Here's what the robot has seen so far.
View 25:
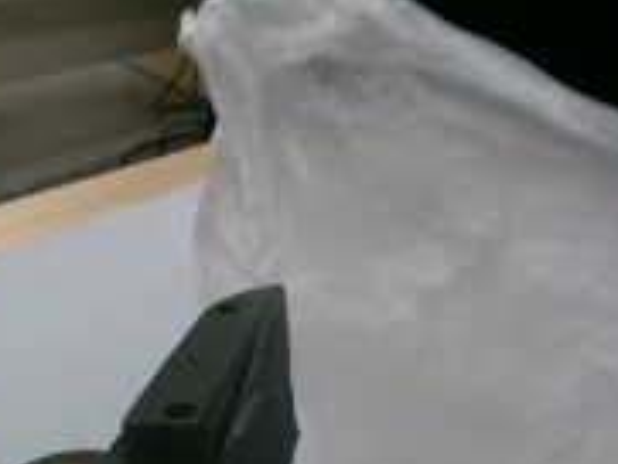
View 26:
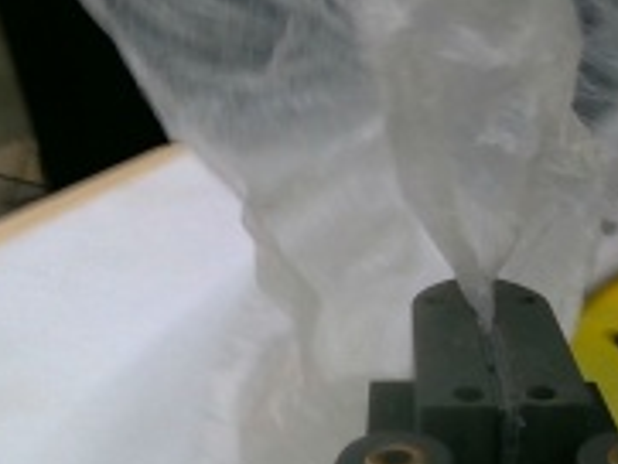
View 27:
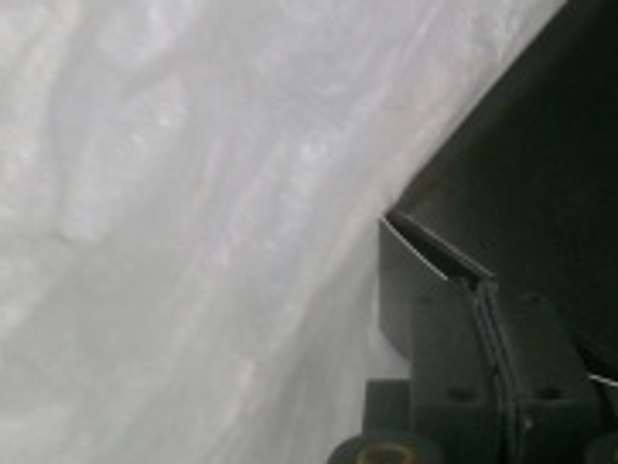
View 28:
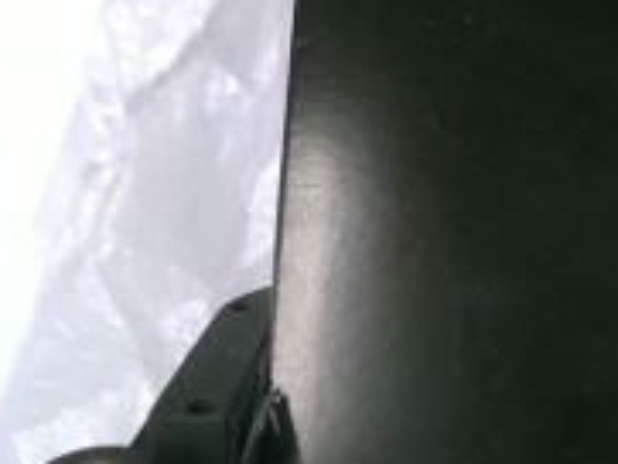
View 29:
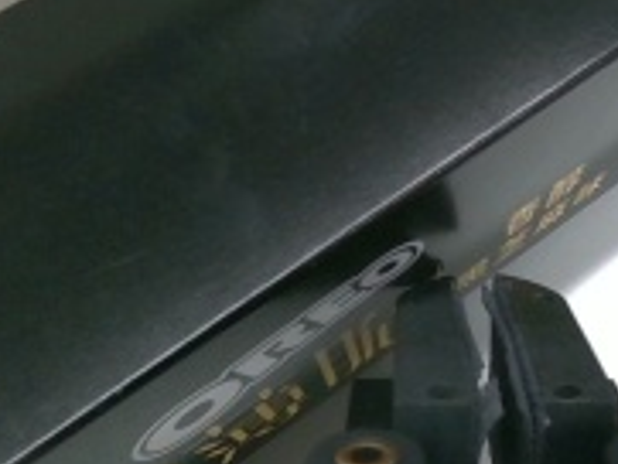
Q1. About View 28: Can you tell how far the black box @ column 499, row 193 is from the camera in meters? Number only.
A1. 0.090

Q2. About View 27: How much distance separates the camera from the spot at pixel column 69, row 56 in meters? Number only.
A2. 0.219

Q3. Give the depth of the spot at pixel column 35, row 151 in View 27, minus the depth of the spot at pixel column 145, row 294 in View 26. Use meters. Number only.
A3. -0.301

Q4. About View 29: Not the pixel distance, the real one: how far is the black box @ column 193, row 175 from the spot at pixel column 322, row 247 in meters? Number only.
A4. 0.018

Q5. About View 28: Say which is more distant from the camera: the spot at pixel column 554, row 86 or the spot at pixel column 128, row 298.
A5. spot at pixel column 128, row 298

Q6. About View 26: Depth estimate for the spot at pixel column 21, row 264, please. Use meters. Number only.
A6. 0.543

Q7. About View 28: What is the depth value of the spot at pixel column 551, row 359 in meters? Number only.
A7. 0.079

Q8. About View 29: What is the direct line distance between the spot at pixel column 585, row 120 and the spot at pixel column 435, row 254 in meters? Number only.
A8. 0.029

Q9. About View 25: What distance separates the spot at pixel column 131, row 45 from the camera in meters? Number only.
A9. 1.711

